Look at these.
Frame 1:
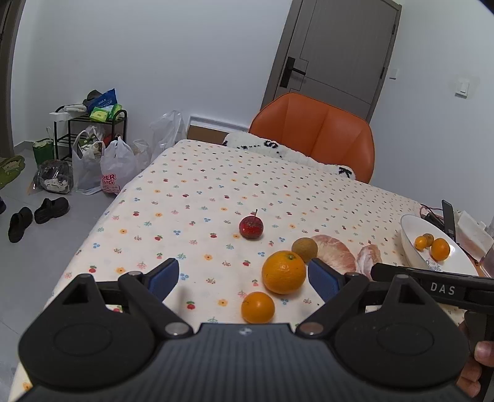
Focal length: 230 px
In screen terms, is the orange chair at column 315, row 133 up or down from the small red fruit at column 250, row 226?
up
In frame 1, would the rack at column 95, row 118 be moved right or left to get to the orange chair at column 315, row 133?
right
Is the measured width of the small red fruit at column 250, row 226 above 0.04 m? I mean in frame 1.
no
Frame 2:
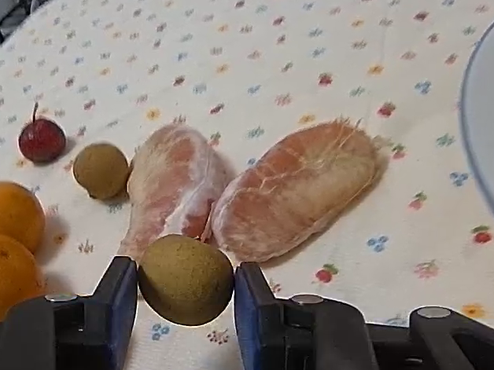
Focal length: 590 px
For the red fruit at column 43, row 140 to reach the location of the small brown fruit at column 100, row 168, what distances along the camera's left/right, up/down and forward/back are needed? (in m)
0.04 right / 0.01 down / 0.05 back
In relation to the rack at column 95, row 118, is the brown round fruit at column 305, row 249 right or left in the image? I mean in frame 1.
right
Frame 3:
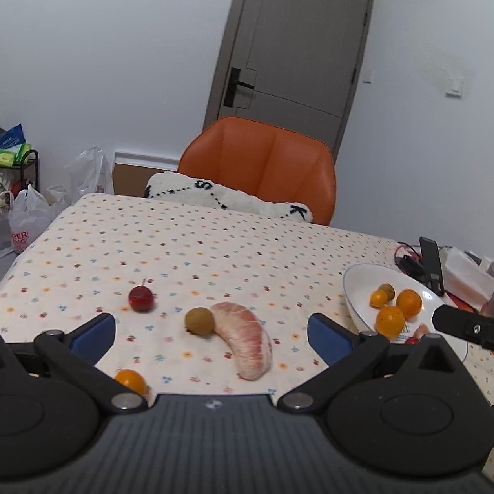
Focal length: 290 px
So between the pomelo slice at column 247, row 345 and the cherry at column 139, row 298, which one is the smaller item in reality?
cherry
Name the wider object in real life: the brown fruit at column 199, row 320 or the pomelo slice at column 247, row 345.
pomelo slice
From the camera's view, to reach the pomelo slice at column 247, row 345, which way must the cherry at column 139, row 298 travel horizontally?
right
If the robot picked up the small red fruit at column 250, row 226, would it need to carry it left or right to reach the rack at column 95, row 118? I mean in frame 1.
left
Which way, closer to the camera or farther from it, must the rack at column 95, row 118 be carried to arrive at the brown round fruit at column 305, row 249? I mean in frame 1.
closer
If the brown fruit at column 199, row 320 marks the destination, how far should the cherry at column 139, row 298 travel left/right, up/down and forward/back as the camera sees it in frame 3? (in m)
0.06 right / 0.02 down / 0.01 back
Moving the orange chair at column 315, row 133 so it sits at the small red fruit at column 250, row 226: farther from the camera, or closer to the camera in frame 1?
closer
